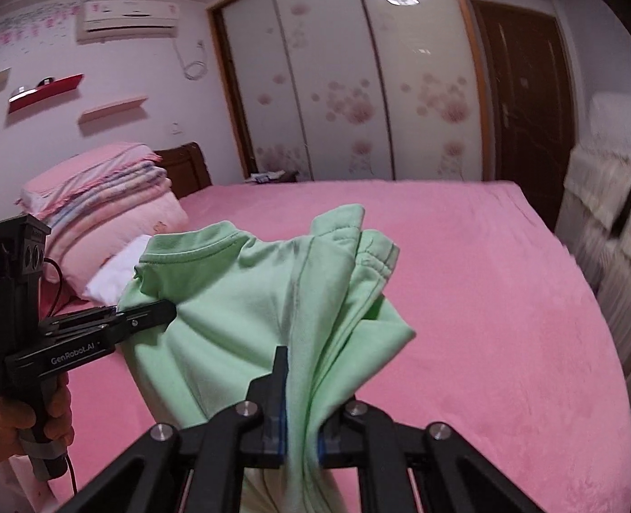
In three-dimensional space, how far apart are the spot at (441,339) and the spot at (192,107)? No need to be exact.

2.3 metres

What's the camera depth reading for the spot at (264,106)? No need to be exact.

2.1 metres

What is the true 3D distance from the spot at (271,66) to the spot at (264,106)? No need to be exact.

0.4 metres

